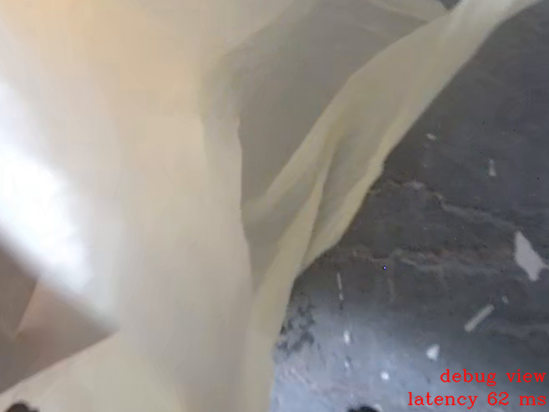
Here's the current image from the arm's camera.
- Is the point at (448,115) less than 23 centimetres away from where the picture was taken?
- Yes
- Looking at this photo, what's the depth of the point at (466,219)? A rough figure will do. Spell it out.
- Fourteen centimetres
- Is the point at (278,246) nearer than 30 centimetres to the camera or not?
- Yes
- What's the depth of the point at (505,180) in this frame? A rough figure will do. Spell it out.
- Fourteen centimetres
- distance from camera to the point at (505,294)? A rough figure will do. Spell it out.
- Fourteen centimetres
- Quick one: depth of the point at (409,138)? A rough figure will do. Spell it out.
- Fifteen centimetres
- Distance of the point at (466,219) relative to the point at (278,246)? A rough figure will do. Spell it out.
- Five centimetres
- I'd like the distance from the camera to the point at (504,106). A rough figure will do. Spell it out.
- Fourteen centimetres
